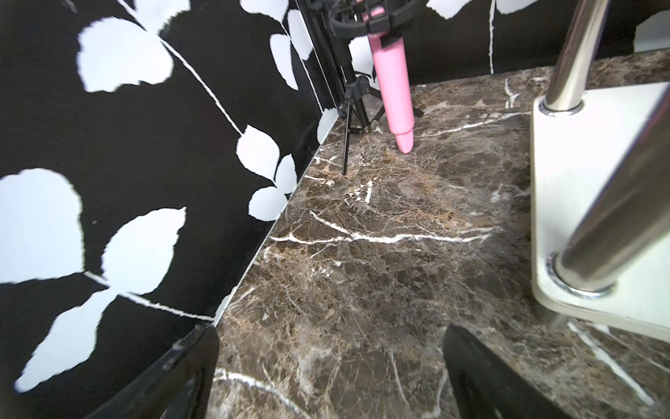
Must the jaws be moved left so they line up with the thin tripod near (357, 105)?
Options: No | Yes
No
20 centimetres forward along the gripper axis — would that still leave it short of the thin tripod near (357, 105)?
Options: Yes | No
Yes
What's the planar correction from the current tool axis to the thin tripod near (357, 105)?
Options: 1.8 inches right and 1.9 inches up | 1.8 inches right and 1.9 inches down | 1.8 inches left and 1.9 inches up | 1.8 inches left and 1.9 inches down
1.8 inches right and 1.9 inches up
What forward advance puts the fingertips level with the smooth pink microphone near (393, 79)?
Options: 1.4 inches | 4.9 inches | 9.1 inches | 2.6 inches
9.1 inches
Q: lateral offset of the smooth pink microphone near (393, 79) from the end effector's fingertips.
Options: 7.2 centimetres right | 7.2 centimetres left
7.2 centimetres right
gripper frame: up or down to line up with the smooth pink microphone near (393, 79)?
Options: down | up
up
